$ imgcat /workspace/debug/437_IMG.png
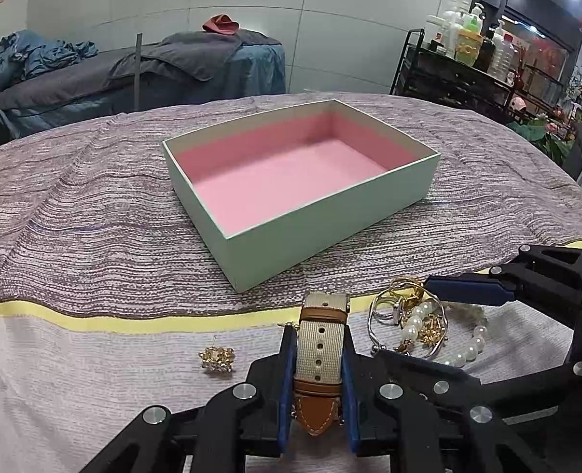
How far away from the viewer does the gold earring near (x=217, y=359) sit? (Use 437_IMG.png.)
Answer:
5.6 in
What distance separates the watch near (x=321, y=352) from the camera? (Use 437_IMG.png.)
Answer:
3.9 in
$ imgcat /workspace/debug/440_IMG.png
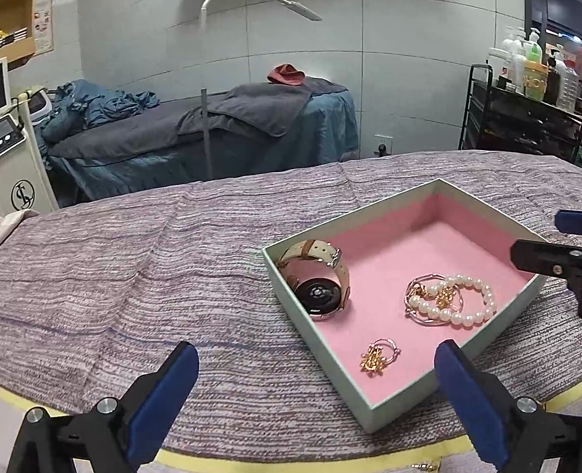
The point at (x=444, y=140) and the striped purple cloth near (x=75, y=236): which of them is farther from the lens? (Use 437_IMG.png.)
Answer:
the point at (x=444, y=140)
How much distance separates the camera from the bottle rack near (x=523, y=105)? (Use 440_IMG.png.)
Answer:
23.8 in
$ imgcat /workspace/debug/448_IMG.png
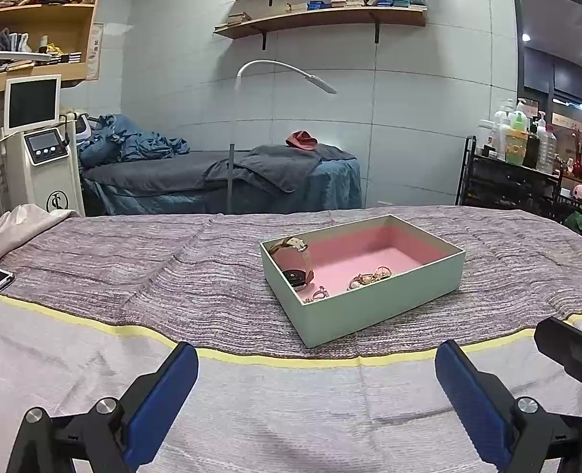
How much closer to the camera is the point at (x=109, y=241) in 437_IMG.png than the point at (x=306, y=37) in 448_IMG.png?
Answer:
48.0 in
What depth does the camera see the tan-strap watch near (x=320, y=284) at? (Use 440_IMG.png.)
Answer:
9.6 in
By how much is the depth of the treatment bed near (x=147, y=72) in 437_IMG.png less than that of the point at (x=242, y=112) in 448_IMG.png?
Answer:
42.2 in
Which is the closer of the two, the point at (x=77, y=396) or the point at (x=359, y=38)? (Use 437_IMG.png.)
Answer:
the point at (x=77, y=396)
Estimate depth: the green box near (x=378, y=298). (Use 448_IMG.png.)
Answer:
10.3 in
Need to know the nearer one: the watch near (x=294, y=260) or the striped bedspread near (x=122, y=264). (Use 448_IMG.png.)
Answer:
the watch
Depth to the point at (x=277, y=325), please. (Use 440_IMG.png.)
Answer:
8.8 in
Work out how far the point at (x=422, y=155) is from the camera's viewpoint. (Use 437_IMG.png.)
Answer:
9.7 in
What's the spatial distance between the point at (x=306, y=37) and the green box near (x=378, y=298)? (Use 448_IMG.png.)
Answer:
65.5 in
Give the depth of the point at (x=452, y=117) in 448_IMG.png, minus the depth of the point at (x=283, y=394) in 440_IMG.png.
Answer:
41.0 in
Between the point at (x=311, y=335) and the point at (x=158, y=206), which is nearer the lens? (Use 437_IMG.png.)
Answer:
the point at (x=311, y=335)
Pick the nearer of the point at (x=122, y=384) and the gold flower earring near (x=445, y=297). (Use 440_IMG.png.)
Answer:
the point at (x=122, y=384)
